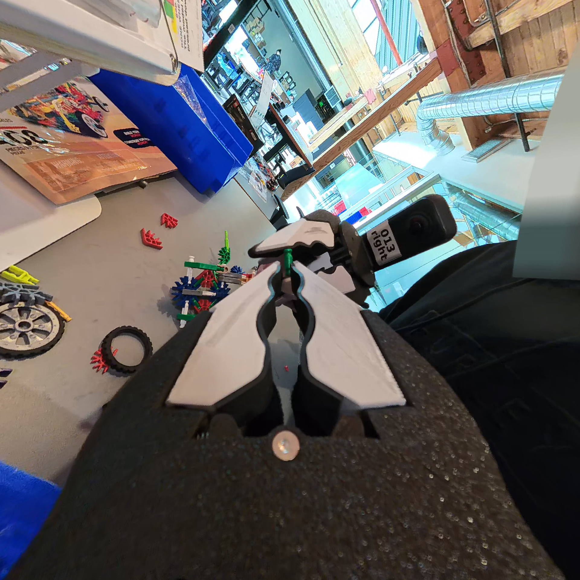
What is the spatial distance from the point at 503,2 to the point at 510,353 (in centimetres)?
413.9

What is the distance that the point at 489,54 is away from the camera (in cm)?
293.1

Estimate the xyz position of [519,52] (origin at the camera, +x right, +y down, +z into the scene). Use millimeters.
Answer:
(2542, -2629, 2693)

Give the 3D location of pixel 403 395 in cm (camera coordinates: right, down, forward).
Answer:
(3.0, 2.8, 6.5)

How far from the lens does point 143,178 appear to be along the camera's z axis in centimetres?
35.1

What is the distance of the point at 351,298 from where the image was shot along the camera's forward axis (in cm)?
21.0

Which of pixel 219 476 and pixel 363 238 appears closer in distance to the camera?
pixel 219 476

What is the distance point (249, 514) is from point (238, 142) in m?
0.703

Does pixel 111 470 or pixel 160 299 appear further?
pixel 160 299

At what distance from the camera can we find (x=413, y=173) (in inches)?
184.87

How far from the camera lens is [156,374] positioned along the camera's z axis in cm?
7.1

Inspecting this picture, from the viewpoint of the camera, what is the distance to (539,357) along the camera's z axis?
21.3 cm

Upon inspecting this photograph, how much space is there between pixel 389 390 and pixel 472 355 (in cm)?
24.7

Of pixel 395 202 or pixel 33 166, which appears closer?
pixel 33 166

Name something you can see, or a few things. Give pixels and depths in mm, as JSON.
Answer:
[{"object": "table", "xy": [94, 282], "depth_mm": 239}]

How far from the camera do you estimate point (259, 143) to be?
5.272 ft

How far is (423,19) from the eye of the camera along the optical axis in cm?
289.9

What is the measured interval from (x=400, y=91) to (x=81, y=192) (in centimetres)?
426.9
